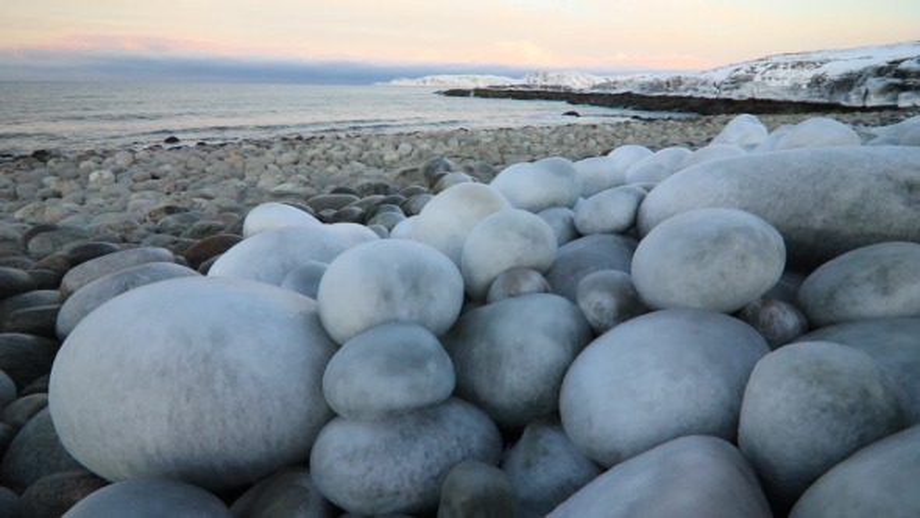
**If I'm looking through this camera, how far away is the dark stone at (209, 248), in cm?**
301.8 cm

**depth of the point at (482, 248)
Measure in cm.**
277.6 cm

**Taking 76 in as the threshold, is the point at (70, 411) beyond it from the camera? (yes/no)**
yes

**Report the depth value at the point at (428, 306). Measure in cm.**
271.8 cm

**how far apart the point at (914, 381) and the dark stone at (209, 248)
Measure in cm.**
236.1 cm

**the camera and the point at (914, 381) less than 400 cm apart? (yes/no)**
yes

